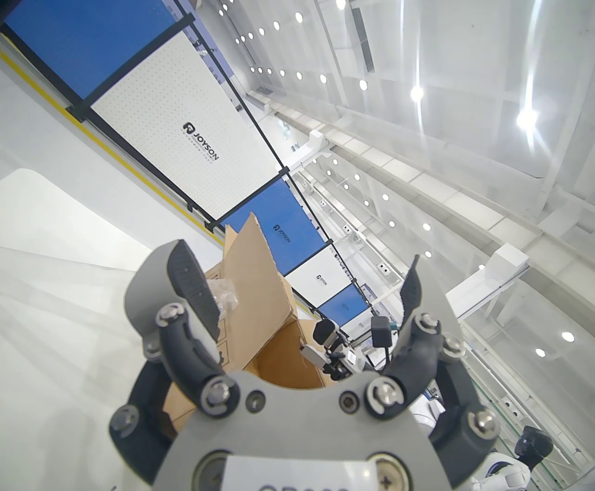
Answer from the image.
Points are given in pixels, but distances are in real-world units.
The Euclidean distance from point 290,357 to point 208,123 measures two hundred nineteen centimetres.
The Euclidean distance from point 123,91 to point 84,376 measures two hundred twenty-six centimetres.
The Euclidean distance from point 230,89 to point 333,192 measures seven hundred eight centimetres.
